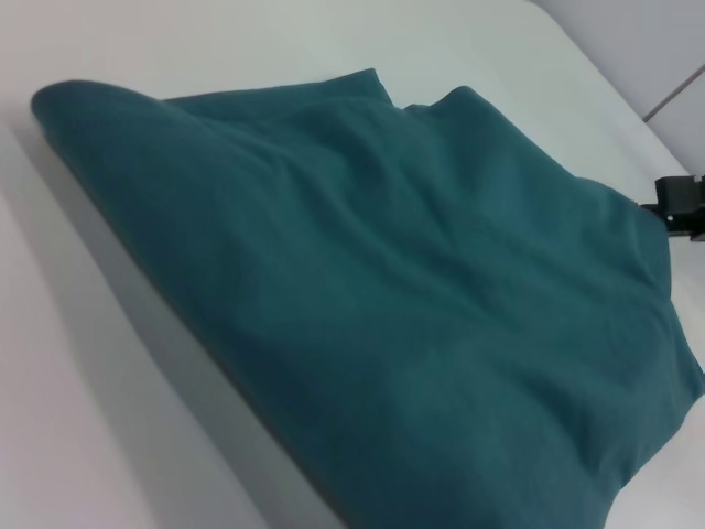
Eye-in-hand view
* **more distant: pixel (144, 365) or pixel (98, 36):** pixel (98, 36)
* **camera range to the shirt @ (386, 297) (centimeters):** 24.0
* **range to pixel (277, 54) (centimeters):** 37.2
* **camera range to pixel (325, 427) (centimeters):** 20.0
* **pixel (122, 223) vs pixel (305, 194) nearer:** pixel (122, 223)
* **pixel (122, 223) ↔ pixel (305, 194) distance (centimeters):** 6.7
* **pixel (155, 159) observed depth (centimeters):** 21.6
